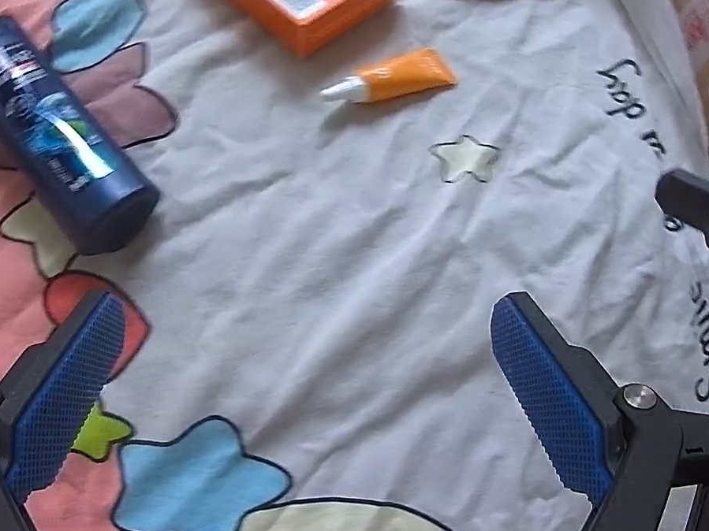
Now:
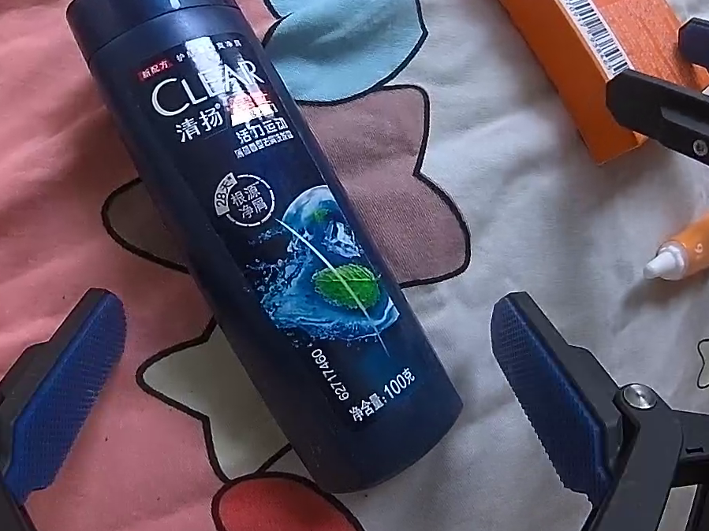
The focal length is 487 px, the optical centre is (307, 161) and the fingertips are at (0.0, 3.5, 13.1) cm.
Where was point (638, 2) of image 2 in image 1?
out of view
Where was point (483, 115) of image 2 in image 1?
[185, 43]
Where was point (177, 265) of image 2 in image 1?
[13, 168]
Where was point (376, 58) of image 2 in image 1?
[117, 35]
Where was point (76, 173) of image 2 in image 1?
out of view
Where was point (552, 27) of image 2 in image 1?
out of view
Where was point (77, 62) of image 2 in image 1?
out of view
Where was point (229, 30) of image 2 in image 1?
[15, 42]
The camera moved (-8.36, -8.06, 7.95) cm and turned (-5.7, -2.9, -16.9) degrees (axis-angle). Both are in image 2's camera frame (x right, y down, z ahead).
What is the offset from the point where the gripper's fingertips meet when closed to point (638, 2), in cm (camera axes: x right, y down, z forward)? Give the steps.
Same point in image 1: out of view, so can't triangulate
Depth ≈ 15.0 cm
Right of the camera ≈ 12.9 cm
Down from the camera ≈ -6.2 cm
Offset = (right, down, depth) - fingertips = (12.9, -6.2, 15.0) - (0.0, 3.5, 13.1) = (12.9, -9.7, 1.9) cm
Between the fingers? no
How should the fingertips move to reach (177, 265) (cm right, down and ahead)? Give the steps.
Same point in image 1: (13, 168)
Lens distortion: too large to triangulate
Depth ≈ 11.8 cm
Right of the camera ≈ -3.3 cm
Down from the camera ≈ 2.6 cm
Offset = (right, down, depth) - fingertips = (-3.3, 2.6, 11.8) - (0.0, 3.5, 13.1) = (-3.3, -0.9, -1.3) cm
Between the fingers? maybe
